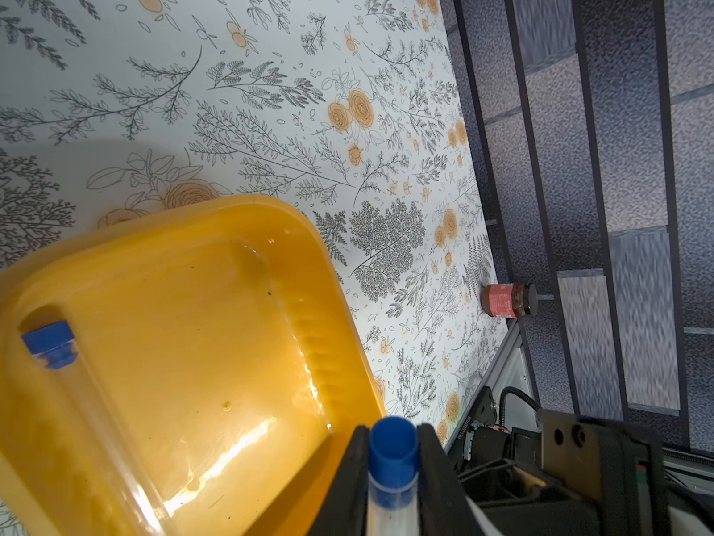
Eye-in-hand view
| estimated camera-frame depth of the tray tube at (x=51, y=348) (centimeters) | 17 |
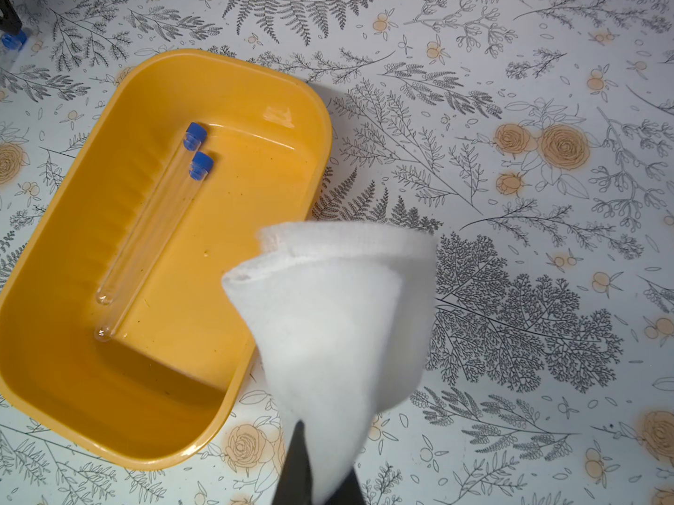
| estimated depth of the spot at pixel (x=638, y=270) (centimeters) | 25 |
